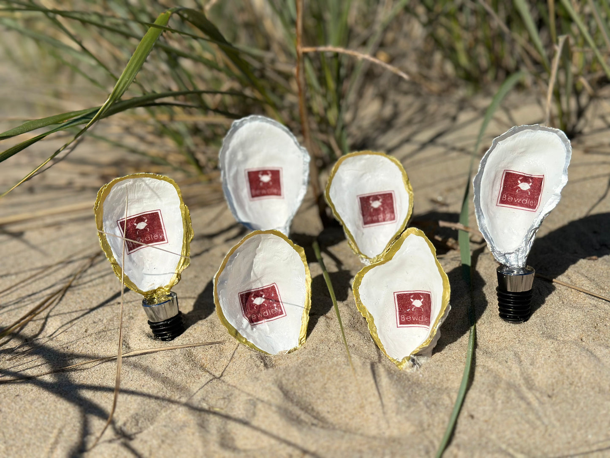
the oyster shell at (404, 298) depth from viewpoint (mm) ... 440
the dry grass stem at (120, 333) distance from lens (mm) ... 412
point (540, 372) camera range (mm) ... 412
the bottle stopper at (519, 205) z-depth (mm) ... 452
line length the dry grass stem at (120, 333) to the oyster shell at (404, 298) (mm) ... 173
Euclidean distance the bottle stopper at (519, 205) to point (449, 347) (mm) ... 102
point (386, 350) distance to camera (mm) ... 432
